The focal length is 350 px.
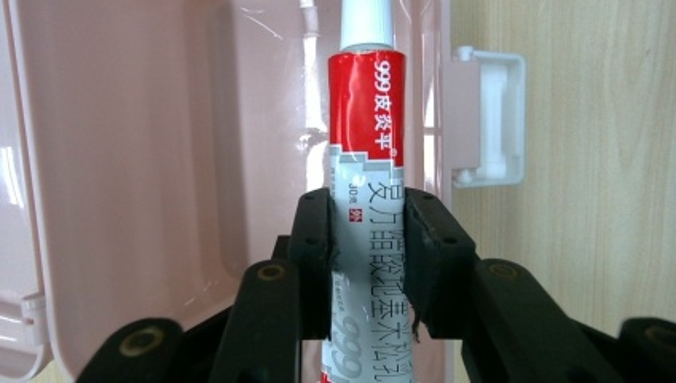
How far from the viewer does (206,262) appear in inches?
9.71

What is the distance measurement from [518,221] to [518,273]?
0.572ft

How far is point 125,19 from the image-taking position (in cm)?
18.0

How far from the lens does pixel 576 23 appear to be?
0.677 ft

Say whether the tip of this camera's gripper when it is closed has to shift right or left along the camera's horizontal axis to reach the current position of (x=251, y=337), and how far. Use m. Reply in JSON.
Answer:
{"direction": "left", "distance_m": 0.023}

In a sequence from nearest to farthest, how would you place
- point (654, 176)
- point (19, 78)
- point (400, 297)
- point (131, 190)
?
point (400, 297) → point (19, 78) → point (131, 190) → point (654, 176)

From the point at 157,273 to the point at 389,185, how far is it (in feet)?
0.547

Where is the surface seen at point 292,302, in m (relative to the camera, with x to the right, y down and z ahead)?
(-0.008, 0.020, 0.061)

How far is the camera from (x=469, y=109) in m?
0.103

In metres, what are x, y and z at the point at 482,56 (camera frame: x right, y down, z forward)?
(0.049, -0.046, 0.116)

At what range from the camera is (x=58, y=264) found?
5.77 inches

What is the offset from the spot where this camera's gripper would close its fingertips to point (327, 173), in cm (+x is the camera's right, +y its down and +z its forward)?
(-1.7, -2.1, 12.9)

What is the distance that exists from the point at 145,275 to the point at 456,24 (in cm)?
23.9

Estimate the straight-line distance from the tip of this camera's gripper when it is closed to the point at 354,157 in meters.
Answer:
0.026

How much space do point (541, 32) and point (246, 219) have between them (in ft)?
0.754

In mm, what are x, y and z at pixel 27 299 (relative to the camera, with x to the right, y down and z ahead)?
(-128, 44, 143)

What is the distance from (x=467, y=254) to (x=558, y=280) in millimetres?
194

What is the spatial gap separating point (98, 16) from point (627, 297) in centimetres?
33.8

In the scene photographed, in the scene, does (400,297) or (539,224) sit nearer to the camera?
(400,297)

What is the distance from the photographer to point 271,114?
0.245 m

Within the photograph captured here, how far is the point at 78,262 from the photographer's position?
0.509 ft

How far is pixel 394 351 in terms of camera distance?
0.096 meters

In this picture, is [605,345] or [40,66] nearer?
[605,345]

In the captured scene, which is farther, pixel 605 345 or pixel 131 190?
pixel 131 190

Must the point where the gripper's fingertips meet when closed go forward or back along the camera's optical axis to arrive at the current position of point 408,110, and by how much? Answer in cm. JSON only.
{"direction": "forward", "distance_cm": 11.5}

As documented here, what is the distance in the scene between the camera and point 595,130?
21.0 cm

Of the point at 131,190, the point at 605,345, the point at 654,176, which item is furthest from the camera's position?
the point at 654,176
